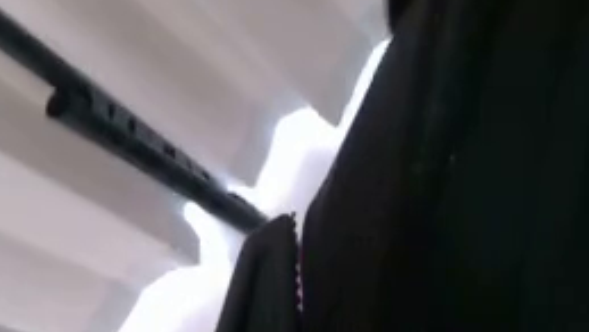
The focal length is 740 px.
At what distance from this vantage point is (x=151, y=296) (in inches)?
51.52

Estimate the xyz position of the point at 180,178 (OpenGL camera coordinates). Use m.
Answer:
(-0.095, -0.012, -0.620)

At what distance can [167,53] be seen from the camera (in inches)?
44.47

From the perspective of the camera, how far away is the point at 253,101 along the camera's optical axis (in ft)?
4.225

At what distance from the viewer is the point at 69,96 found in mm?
521

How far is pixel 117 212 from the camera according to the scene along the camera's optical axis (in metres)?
1.158

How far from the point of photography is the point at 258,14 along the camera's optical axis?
1.151m

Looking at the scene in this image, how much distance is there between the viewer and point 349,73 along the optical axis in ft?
4.360

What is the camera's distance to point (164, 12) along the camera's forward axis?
1095mm

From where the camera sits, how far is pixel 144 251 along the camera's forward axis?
1.235 m
